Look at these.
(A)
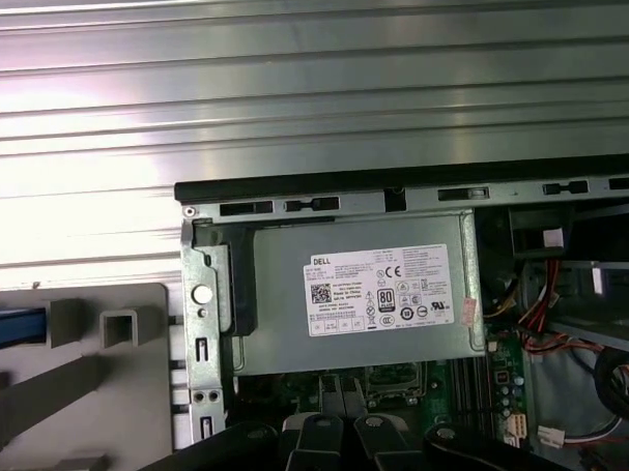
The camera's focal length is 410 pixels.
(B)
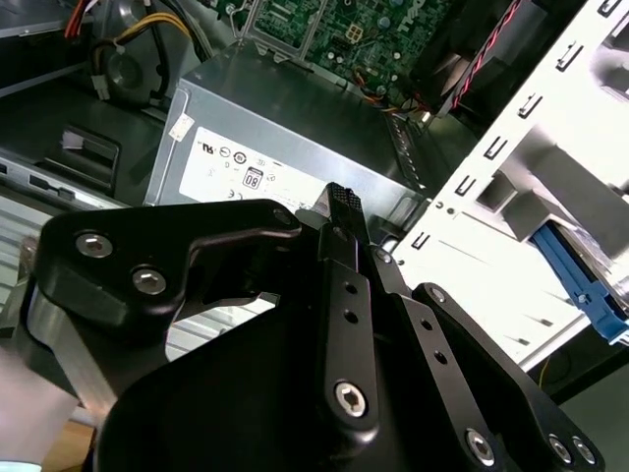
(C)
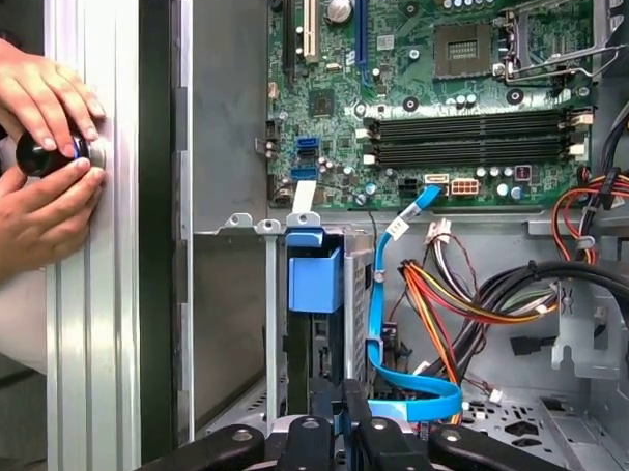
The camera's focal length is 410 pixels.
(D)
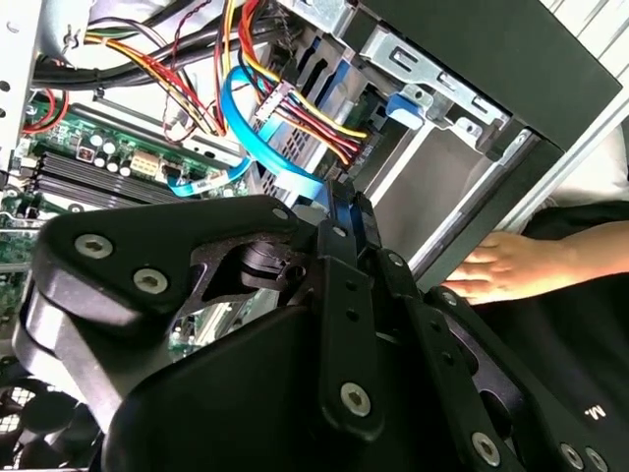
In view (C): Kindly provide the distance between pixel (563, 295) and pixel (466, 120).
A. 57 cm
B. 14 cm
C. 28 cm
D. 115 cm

B

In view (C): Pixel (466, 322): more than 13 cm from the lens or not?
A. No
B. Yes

B

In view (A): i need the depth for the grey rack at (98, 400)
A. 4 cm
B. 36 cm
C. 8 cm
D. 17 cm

B

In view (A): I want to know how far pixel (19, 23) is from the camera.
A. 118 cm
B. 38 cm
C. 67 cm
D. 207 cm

B

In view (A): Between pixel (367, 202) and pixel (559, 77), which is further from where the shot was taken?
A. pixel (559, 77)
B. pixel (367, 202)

A

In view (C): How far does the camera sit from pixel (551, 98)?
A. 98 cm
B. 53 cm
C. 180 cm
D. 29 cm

D

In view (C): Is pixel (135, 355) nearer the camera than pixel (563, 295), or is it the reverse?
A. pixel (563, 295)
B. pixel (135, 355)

A

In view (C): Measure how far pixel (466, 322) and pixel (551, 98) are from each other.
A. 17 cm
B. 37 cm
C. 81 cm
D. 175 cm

A

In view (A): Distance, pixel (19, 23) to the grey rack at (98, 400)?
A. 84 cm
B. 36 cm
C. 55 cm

B

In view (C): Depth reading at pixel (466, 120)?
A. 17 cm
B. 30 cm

B

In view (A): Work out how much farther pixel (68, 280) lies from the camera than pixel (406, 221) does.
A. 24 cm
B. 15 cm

B

